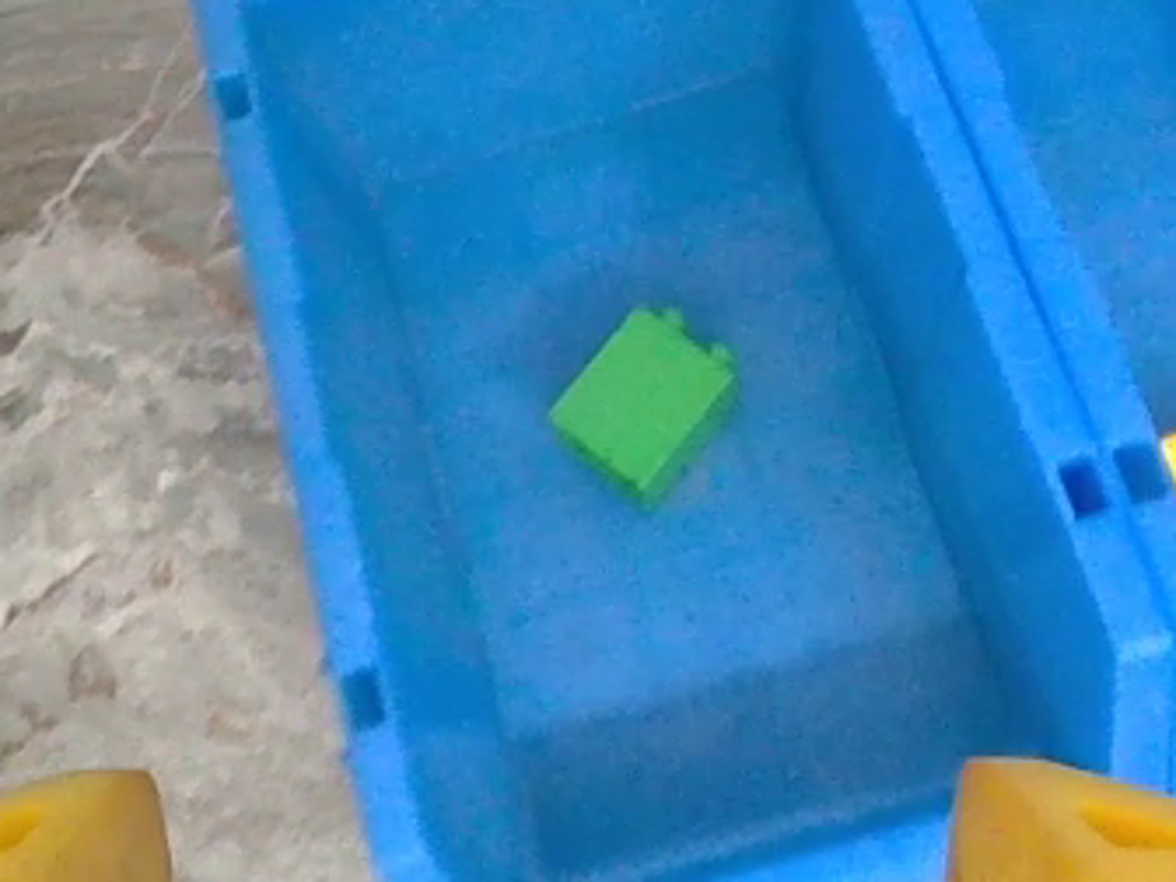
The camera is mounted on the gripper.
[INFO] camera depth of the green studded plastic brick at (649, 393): 35 cm
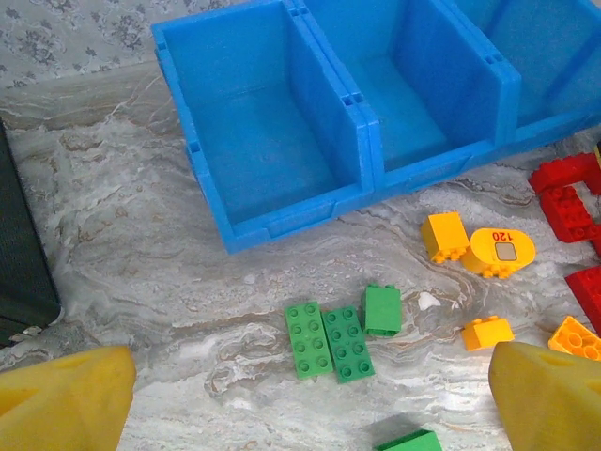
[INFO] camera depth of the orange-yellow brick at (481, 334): 32 cm
